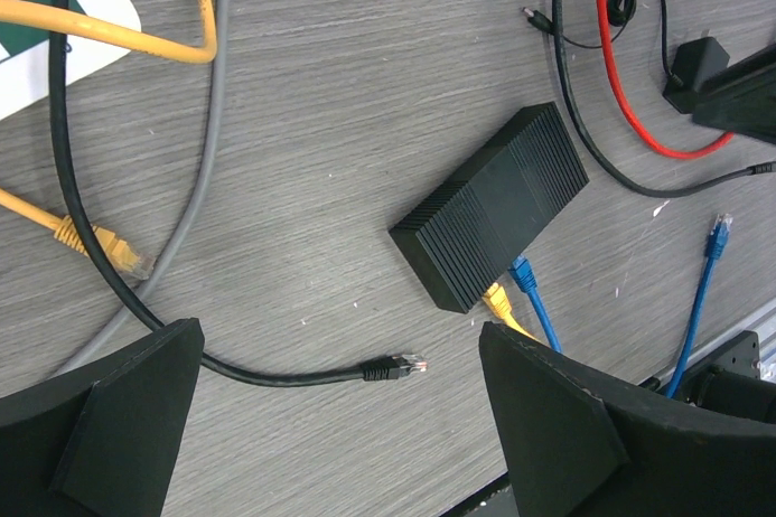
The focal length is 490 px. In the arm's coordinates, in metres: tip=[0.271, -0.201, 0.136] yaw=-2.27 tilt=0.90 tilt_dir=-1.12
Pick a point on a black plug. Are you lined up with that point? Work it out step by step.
Black plug: at (702, 58)
Where the gripper would land if lowered vertically: (236, 287)
Offset right in the image ≈ 0.375 m
Offset up in the image ≈ 0.172 m
Image right, in the arm's axes = (cos(yaw), sin(yaw)) = (cos(-2.27), sin(-2.27)) = (-0.644, -0.765)
Image up, in the arm's axes = (-sin(yaw), cos(yaw)) = (0.765, -0.644)
Move = offset right × image right + offset up × image up = 0.375 × (-0.644, -0.765) + 0.172 × (0.765, -0.644) = (-0.110, -0.398) m
Target = tip + move = (0.271, -0.201) + (-0.110, -0.398) = (0.161, -0.599) m
Length of the move = √((-0.110)² + (-0.398)²) = 0.413 m
Lined up (within 0.02 m)? 0.413 ≥ 0.02, so no
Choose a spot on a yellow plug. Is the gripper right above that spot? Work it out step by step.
Yellow plug: at (132, 263)
Where the gripper would land if lowered vertically: (236, 287)
Offset right in the image ≈ -0.051 m
Offset up in the image ≈ 0.016 m
Image right, in the arm's axes = (cos(yaw), sin(yaw)) = (cos(-2.27), sin(-2.27)) = (-0.644, -0.765)
Image up, in the arm's axes = (-sin(yaw), cos(yaw)) = (0.765, -0.644)
Move = offset right × image right + offset up × image up = -0.051 × (-0.644, -0.765) + 0.016 × (0.765, -0.644) = (0.045, 0.029) m
Target = tip + move = (0.271, -0.201) + (0.045, 0.029) = (0.316, -0.172) m
Length of the move = √(0.045² + 0.029²) = 0.054 m
Lined up (within 0.02 m)? 0.054 ≥ 0.02, so no
